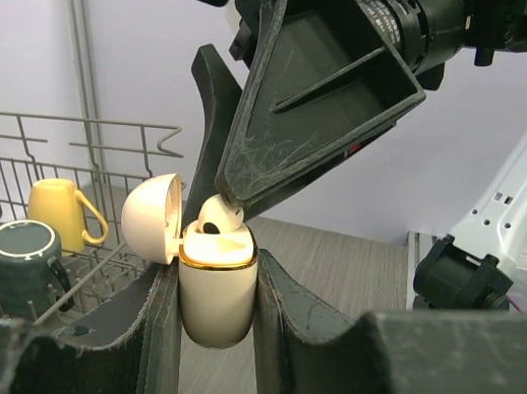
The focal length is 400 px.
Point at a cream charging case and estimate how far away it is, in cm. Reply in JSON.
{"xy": [218, 264], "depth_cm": 10.7}
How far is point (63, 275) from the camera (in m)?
0.47
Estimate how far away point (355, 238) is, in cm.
74.3
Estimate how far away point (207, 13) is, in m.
0.74
